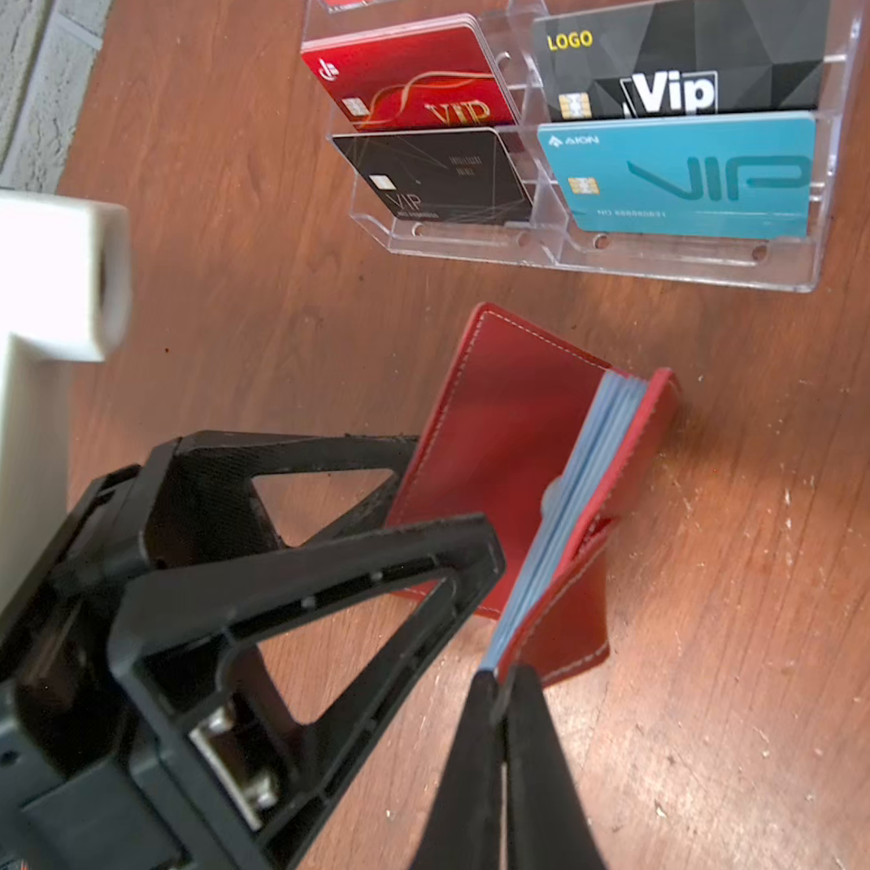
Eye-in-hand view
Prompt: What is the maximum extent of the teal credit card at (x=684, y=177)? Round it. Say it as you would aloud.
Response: eight centimetres

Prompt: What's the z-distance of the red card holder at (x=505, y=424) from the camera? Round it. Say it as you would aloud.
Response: nineteen centimetres

